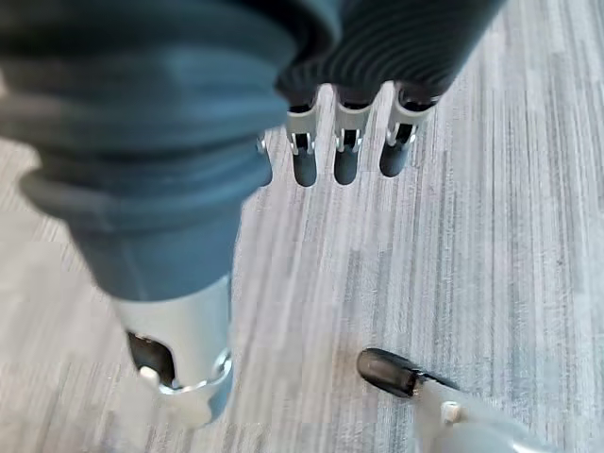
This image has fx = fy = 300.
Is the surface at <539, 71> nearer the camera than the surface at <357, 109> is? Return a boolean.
False

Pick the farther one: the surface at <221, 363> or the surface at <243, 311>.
The surface at <243, 311>.

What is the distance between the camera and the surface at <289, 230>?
30.3 inches.

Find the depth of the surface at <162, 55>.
1.4 inches.

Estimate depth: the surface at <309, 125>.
5.2 inches.

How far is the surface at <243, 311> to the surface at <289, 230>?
9.4 inches.

